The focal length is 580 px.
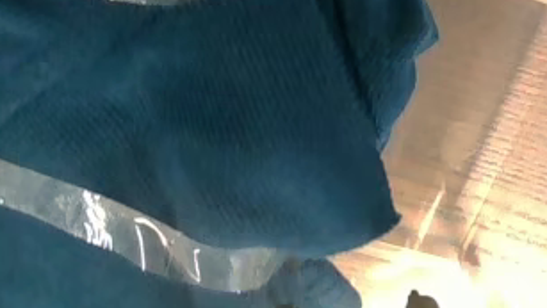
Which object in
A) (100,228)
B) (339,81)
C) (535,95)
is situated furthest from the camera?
(535,95)

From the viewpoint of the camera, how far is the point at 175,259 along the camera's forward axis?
12.6 centimetres

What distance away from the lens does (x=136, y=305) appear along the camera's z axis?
131 millimetres

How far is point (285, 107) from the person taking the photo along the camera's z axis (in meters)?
0.107

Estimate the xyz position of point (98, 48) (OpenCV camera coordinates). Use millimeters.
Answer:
(-34, -21, 116)

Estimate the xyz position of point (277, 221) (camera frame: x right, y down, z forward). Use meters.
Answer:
(0.001, 0.013, 0.114)

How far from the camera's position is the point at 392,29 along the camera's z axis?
0.360 ft

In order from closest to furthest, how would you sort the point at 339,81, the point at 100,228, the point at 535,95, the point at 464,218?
the point at 339,81, the point at 100,228, the point at 535,95, the point at 464,218

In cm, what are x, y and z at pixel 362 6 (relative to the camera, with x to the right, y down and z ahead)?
(1.7, -2.8, 10.9)

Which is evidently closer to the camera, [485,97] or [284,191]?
[284,191]

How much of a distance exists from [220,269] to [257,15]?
0.054m

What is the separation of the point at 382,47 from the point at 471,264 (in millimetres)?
140

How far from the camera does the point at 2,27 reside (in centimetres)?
11.8

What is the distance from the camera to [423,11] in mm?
114

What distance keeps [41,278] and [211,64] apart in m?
0.065

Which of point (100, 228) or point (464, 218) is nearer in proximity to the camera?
point (100, 228)

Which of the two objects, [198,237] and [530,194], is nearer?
[198,237]

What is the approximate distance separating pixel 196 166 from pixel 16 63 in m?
0.043

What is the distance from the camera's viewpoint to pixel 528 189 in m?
0.206

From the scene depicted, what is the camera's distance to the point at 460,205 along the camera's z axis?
0.210 metres

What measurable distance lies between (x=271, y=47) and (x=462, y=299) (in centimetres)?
16.4

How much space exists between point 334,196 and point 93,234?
0.178ft

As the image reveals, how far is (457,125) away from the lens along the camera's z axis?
0.197 metres
